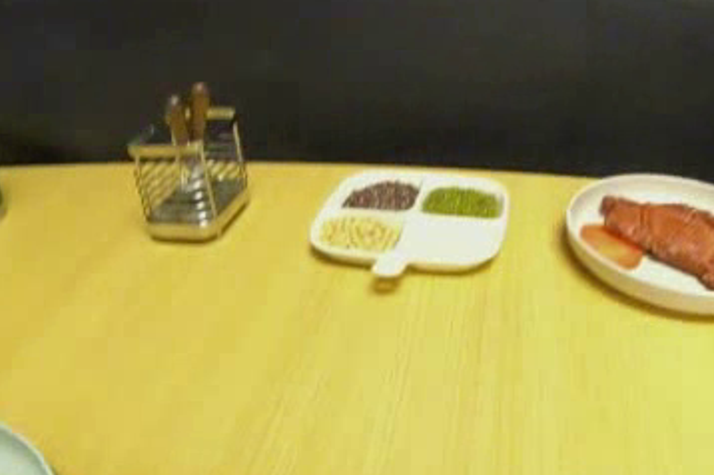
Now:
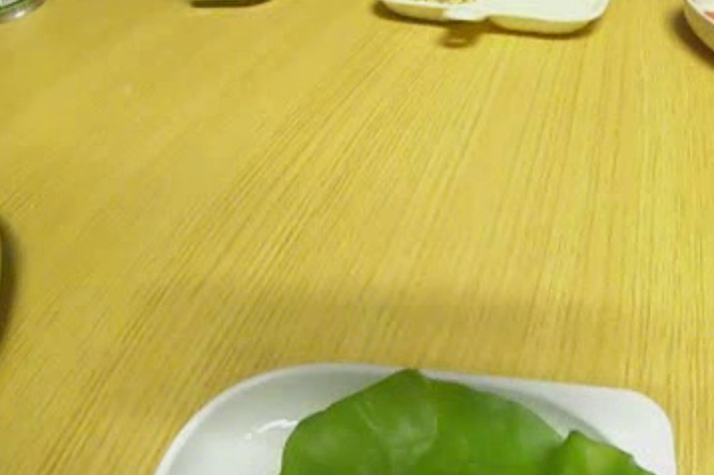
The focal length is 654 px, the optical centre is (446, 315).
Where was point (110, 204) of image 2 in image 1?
[133, 451]
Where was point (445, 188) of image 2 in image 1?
[393, 434]
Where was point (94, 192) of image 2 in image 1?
[116, 439]
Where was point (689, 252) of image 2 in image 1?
[574, 469]
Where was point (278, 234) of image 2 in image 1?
out of view
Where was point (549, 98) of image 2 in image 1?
[462, 340]
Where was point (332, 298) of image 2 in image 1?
out of view
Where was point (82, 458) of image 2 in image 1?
out of view
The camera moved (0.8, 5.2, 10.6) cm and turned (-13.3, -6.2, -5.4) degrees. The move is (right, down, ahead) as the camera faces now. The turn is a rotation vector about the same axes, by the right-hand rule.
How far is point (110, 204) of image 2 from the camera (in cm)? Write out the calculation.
Same point in image 1: (133, 451)
Lens distortion: too large to triangulate
Estimated depth ≈ 27.9 cm
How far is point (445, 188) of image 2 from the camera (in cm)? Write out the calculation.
Same point in image 1: (393, 434)
Lens distortion: too large to triangulate
Estimated depth ≈ 27.4 cm
